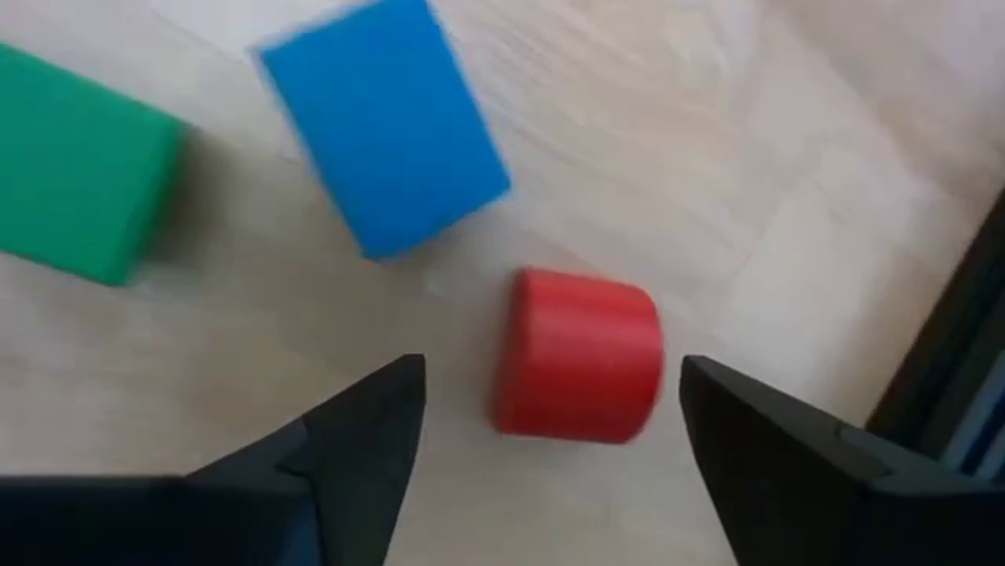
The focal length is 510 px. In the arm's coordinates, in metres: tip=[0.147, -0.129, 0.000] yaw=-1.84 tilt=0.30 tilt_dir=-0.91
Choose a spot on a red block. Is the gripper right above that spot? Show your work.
Red block: at (581, 368)
Spot straight below the gripper: (553, 373)
Error right in the picture ≈ 0.005 m
Error up in the picture ≈ 0.002 m
Picture right, in the arm's axes = (cos(yaw), sin(yaw)) = (cos(-1.84), sin(-1.84)) = (-0.266, -0.964)
Picture up, in the arm's axes = (-sin(yaw), cos(yaw)) = (0.964, -0.266)
Move = error right × picture right + error up × picture up = 0.005 × (-0.266, -0.964) + 0.002 × (0.964, -0.266) = (0.001, -0.005) m
Target = tip + move = (0.147, -0.129) + (0.001, -0.005) = (0.148, -0.134) m
Distance to move = √(0.001² + (-0.005)²) = 0.005 m
Lined up (within 0.02 m)? 0.005 < 0.02, so yes
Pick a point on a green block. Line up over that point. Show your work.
Green block: at (88, 143)
Spot straight below the gripper: (553, 373)
Error right in the picture ≈ -0.080 m
Error up in the picture ≈ 0.044 m
Picture right, in the arm's axes = (cos(yaw), sin(yaw)) = (cos(-1.84), sin(-1.84)) = (-0.266, -0.964)
Picture up, in the arm's axes = (-sin(yaw), cos(yaw)) = (0.964, -0.266)
Move = error right × picture right + error up × picture up = -0.080 × (-0.266, -0.964) + 0.044 × (0.964, -0.266) = (0.064, 0.065) m
Target = tip + move = (0.147, -0.129) + (0.064, 0.065) = (0.211, -0.064) m
Distance to move = √(0.064² + 0.065²) = 0.091 m
Lined up before moving (within 0.02 m)? 0.091 ≥ 0.02, so no
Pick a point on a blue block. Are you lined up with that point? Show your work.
Blue block: at (365, 73)
Spot straight below the gripper: (553, 373)
Error right in the picture ≈ -0.037 m
Error up in the picture ≈ 0.057 m
Picture right, in the arm's axes = (cos(yaw), sin(yaw)) = (cos(-1.84), sin(-1.84)) = (-0.266, -0.964)
Picture up, in the arm's axes = (-sin(yaw), cos(yaw)) = (0.964, -0.266)
Move = error right × picture right + error up × picture up = -0.037 × (-0.266, -0.964) + 0.057 × (0.964, -0.266) = (0.065, 0.021) m
Target = tip + move = (0.147, -0.129) + (0.065, 0.021) = (0.212, -0.108) m
Distance to move = √(0.065² + 0.021²) = 0.068 m
Lined up (within 0.02 m)? 0.068 ≥ 0.02, so no
